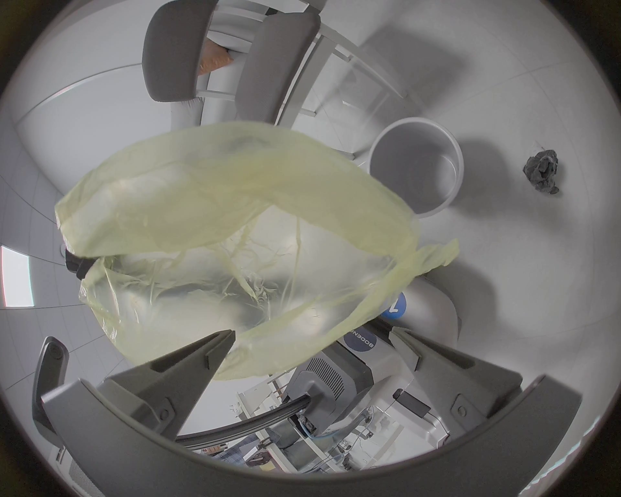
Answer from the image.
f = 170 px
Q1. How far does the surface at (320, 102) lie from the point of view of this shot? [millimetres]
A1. 701 millimetres

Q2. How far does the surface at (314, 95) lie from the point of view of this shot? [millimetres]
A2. 712 millimetres

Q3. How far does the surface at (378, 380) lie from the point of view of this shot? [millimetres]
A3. 276 millimetres

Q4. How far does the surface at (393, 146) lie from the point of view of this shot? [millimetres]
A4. 380 millimetres

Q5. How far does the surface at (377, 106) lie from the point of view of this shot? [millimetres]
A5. 507 millimetres

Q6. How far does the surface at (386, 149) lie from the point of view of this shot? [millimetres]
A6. 379 millimetres

